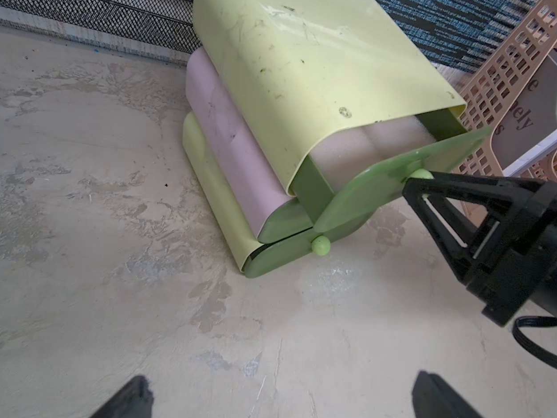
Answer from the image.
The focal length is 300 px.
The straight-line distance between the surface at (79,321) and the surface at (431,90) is 381mm.
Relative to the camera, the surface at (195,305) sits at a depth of 327mm.
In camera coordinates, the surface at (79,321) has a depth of 288mm.
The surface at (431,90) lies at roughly 261mm from the camera.
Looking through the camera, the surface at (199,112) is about 331mm away.
